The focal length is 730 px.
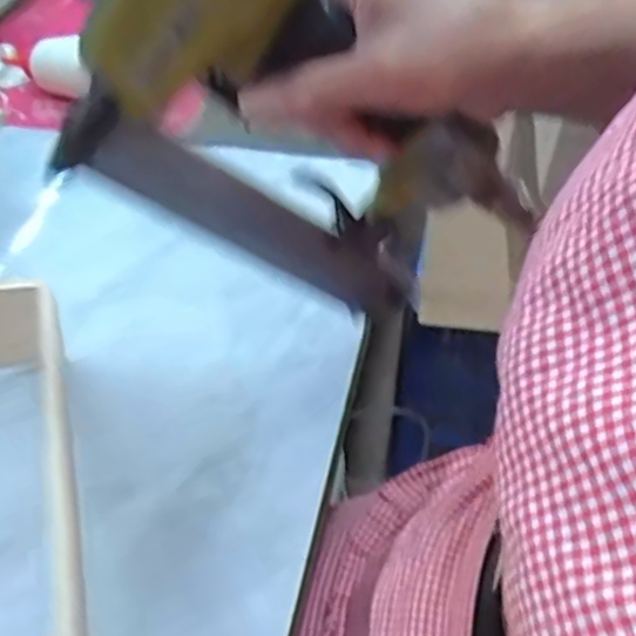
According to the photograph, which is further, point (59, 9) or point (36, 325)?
point (59, 9)

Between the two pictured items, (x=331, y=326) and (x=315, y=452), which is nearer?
(x=315, y=452)

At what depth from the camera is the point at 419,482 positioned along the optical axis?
46.8 centimetres

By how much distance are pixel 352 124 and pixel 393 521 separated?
0.250m

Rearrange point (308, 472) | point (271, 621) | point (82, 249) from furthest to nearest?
point (82, 249)
point (308, 472)
point (271, 621)

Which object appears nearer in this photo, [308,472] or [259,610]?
[259,610]

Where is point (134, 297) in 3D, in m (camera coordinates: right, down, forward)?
(-0.126, -0.014, 0.497)

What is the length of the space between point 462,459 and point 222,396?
159 millimetres

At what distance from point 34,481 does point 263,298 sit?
18.5 centimetres

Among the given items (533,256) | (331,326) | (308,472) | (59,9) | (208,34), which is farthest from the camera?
(59,9)

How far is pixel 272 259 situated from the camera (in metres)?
0.410

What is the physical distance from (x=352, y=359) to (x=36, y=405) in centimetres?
19.1

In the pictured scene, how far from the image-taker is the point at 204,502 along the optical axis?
1.271 ft

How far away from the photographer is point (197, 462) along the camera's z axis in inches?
15.90

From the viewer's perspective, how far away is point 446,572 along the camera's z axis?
0.363 meters

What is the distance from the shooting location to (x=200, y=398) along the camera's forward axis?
1.433ft

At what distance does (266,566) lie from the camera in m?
0.363

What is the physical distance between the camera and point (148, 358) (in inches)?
18.13

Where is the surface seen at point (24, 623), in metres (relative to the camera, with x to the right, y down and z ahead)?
(-0.140, 0.146, 0.343)

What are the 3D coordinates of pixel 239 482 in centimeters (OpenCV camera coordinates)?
(-4.2, 8.9, 39.5)

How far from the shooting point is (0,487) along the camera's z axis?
391 millimetres

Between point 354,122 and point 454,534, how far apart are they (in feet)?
0.692

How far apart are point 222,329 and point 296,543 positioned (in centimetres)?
15.7
